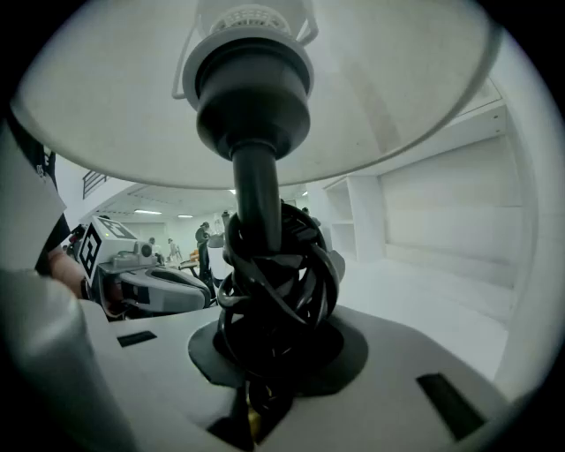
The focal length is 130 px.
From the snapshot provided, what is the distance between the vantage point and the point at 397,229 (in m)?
0.620

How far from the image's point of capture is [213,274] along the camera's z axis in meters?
1.095

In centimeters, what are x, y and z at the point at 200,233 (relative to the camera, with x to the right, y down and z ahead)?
(-98.6, 8.4, 145.6)

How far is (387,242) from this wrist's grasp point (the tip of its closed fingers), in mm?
880

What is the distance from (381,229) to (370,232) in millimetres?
99

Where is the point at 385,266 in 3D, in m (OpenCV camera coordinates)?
(0.544, 0.211, 0.592)

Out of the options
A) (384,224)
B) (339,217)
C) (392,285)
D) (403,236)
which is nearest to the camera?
(392,285)

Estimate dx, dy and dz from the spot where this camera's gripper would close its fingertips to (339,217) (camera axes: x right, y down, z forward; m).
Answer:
(0.421, -0.118, 0.826)

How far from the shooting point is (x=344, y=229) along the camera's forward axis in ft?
3.095

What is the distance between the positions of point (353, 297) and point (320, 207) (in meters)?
1.263

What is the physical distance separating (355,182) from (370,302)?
58.1 cm

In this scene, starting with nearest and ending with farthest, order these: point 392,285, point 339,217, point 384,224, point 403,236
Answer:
point 392,285 < point 403,236 < point 384,224 < point 339,217

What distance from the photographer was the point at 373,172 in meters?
0.605

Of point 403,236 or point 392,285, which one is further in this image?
point 403,236

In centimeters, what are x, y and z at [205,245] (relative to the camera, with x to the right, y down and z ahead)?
(-81.2, 20.2, 127.5)

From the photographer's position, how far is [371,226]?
2.220ft

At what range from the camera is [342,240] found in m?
0.946

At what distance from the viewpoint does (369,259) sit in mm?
682

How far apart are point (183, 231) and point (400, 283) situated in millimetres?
4082

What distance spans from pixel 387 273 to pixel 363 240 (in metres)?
0.216

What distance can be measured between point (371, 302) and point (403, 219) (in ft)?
1.632

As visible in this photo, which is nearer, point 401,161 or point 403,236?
point 401,161

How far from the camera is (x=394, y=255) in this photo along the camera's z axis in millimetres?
635

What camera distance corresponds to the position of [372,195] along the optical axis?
0.674 m

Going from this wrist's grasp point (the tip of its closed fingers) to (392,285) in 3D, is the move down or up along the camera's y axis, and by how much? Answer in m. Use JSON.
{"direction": "down", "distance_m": 0.185}
